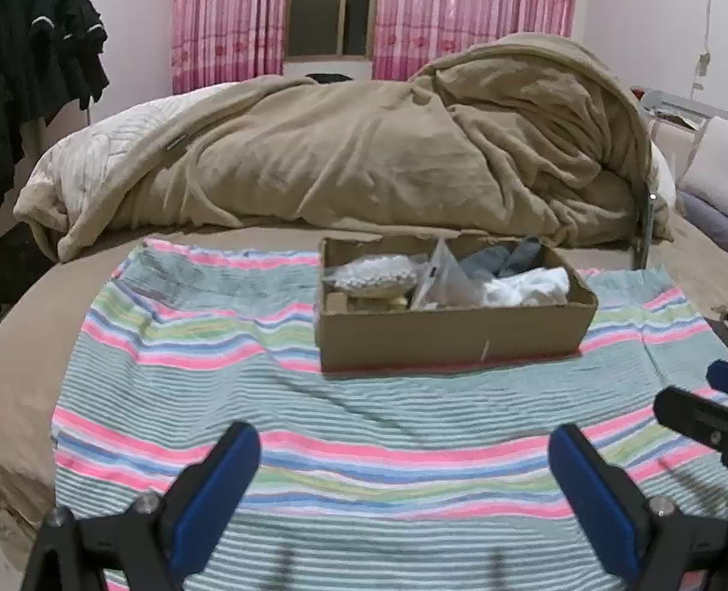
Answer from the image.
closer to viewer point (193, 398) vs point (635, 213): point (193, 398)
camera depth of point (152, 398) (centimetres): 29
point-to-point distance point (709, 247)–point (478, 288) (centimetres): 107
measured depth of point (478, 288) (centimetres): 32
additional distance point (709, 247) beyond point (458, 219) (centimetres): 17
